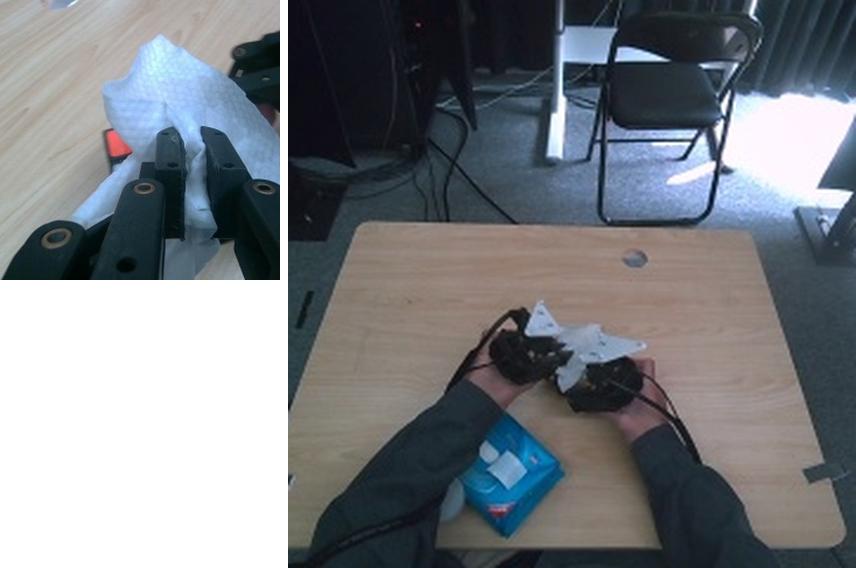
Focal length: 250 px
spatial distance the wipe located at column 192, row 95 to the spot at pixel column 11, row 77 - 23cm
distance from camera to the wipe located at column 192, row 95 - 10cm
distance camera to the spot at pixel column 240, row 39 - 26cm
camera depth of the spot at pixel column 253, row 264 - 6cm
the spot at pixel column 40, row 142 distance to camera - 22cm
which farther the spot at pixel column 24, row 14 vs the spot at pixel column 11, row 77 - The spot at pixel column 24, row 14
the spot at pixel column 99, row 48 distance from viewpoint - 27cm
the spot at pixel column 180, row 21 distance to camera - 28cm
